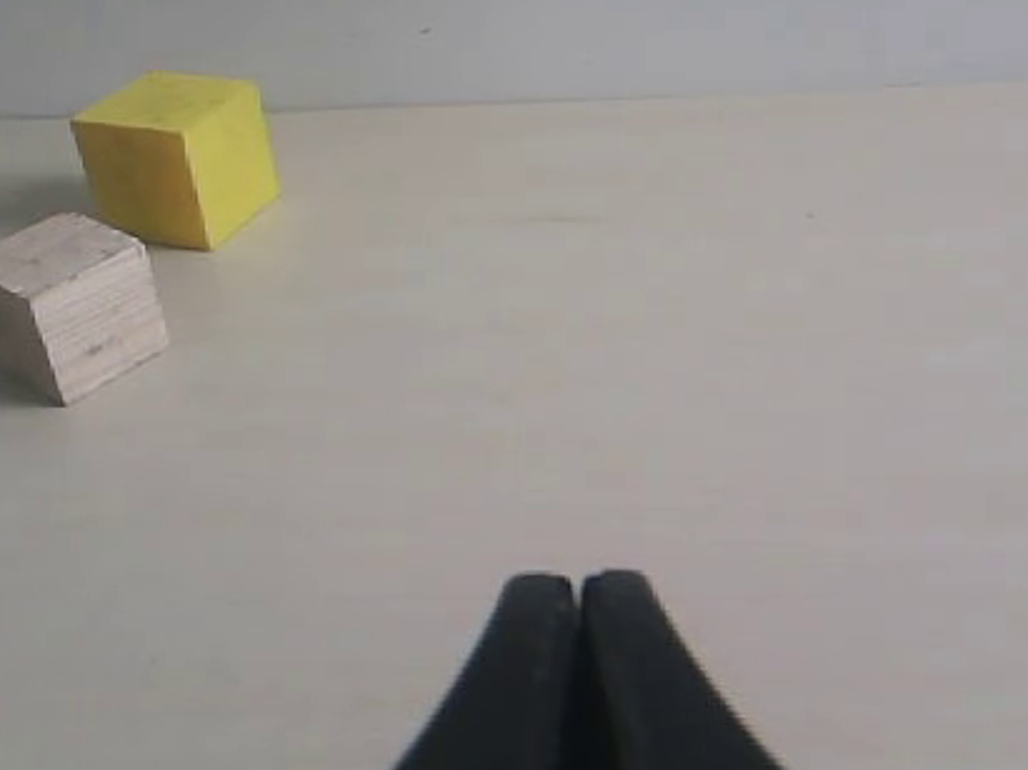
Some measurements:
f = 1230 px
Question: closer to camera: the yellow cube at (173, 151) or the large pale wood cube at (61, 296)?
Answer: From the camera's viewpoint, the closer of the yellow cube at (173, 151) and the large pale wood cube at (61, 296) is the large pale wood cube.

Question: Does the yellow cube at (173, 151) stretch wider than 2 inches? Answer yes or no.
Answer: Yes

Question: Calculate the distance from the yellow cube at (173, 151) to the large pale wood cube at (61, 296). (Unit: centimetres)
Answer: Between the yellow cube at (173, 151) and the large pale wood cube at (61, 296), the distance is 11 centimetres.

